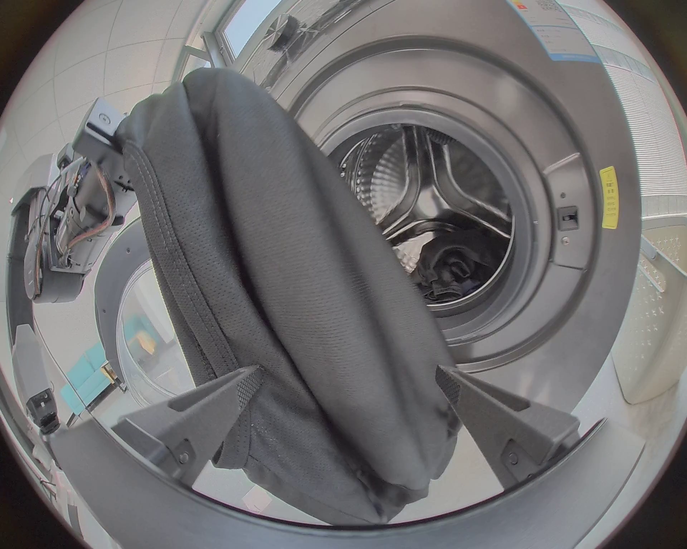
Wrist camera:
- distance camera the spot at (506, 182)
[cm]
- 11.9 cm
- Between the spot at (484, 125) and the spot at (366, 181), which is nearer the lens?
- the spot at (484, 125)
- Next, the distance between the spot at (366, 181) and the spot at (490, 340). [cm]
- 47.6 cm
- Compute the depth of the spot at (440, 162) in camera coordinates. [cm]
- 35.1 cm
